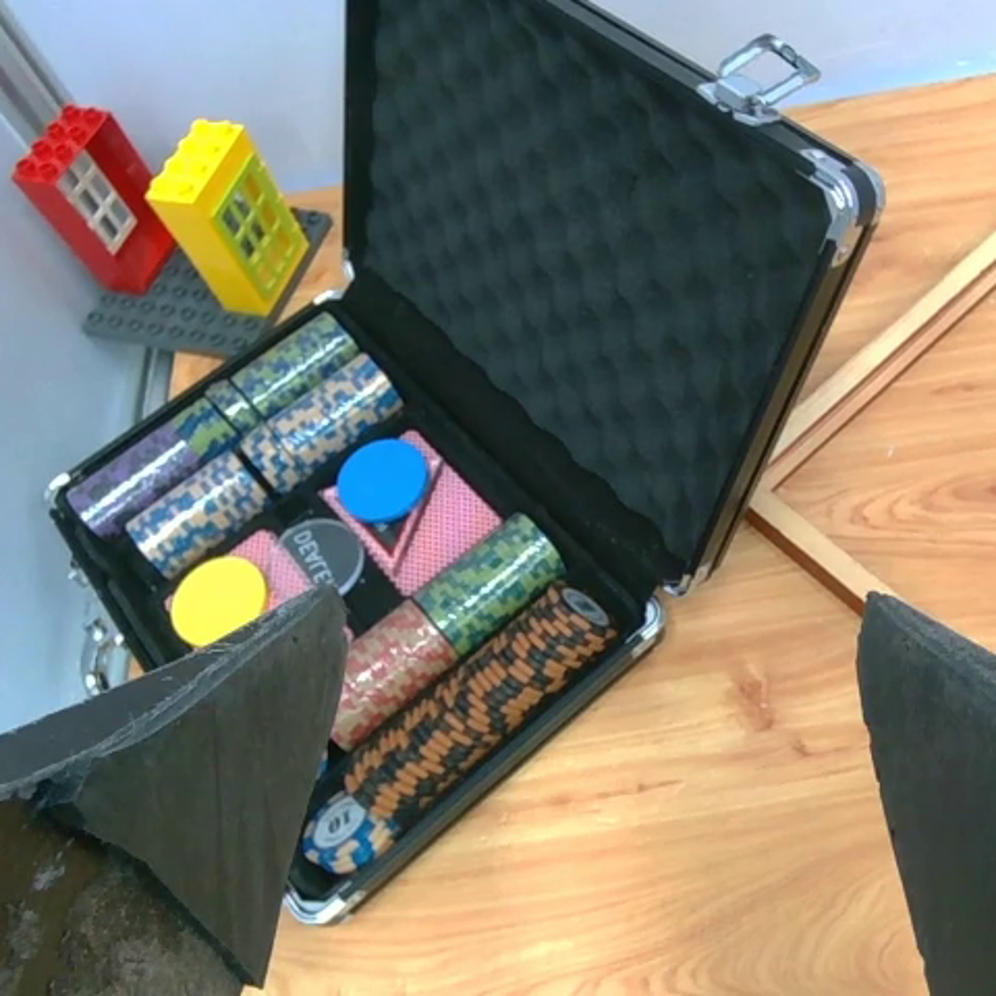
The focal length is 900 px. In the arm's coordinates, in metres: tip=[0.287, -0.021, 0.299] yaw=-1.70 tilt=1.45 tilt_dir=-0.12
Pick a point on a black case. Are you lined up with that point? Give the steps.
Black case: pixel (611, 227)
Going straight down, the gripper lands at: (682, 890)
Error right in the image ≈ -0.011 m
Error up in the image ≈ 0.235 m
Image right, in the arm's axes = (cos(yaw), sin(yaw)) = (cos(-1.70), sin(-1.70)) = (-0.129, -0.992)
Image up, in the arm's axes = (-sin(yaw), cos(yaw)) = (0.992, -0.129)
Move = error right · image right + error up · image up = -0.011 · (-0.129, -0.992) + 0.235 · (0.992, -0.129) = (0.235, -0.019) m
Goal = tip + move = (0.287, -0.021) + (0.235, -0.019) = (0.522, -0.040) m
Distance to move = √(0.235² + (-0.019)²) = 0.236 m
Lined up (within 0.02 m)? 0.236 ≥ 0.02, so no
